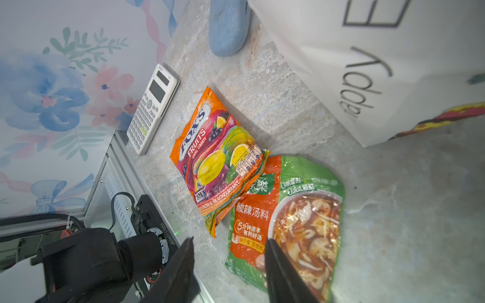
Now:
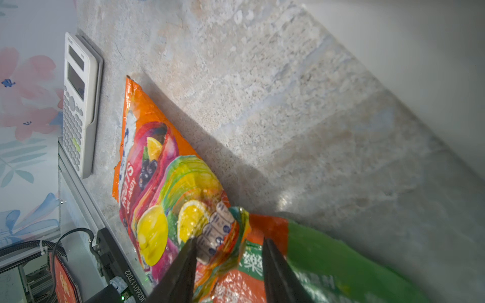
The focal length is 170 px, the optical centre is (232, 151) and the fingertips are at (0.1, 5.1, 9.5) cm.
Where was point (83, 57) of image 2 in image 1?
[170, 78]
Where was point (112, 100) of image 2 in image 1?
[181, 104]
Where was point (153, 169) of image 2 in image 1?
[219, 132]
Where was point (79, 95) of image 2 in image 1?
[157, 99]
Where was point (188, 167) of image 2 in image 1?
[241, 130]
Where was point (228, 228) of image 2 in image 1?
[258, 156]
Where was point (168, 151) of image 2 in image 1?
[230, 123]
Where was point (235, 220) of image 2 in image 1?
[262, 152]
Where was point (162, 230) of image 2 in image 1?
[221, 161]
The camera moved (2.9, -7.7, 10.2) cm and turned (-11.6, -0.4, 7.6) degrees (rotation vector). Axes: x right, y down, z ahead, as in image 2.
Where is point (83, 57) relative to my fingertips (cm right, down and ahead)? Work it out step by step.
Match in image 1: (170, 78)
Lens distortion: small
Without the rotation = (170, 78) rotated by (11.6, 0.4, -7.6) degrees = (152, 43)
Parallax in x = 152 - 83 = 69 px
Pixels from centre = 152 - 232 = -80 px
Depth = (focal length × move right - pixels from centre × move ahead) / parallax = (170 × 2.9 - (-80) × 10.2) / 69 = (493 - (-816)) / 69 = 1309 / 69 = 19.0 cm
Right of the camera ≈ -16.5 cm
Down from the camera ≈ -9.9 cm
Offset = (right, down, depth) - fingertips = (-16.5, -9.9, 19.0) - (0.1, 5.1, 9.5) = (-16.6, -15.0, 9.5) cm
Between the fingers? no
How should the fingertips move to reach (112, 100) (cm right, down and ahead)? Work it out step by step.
Match in image 1: (181, 104)
Lens distortion: small
Without the rotation = (181, 104) rotated by (11.6, 0.4, -7.6) degrees = (170, 72)
Parallax in x = 170 - 112 = 58 px
Pixels from centre = 170 - 232 = -62 px
Depth = (focal length × move right - pixels from centre × move ahead) / parallax = (170 × 2.9 - (-62) × 10.2) / 58 = (493 - (-632.4)) / 58 = 1125.4 / 58 = 19.4 cm
Right of the camera ≈ -13.6 cm
Down from the camera ≈ -5.4 cm
Offset = (right, down, depth) - fingertips = (-13.6, -5.4, 19.4) - (0.1, 5.1, 9.5) = (-13.7, -10.5, 9.9) cm
Between the fingers? no
